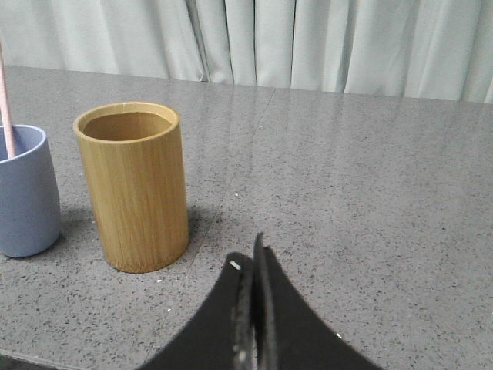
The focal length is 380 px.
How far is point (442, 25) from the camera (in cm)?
65.6
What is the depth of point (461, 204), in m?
0.430
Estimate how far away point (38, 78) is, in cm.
82.0
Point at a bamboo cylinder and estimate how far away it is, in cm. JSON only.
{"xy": [129, 142], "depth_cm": 27.5}
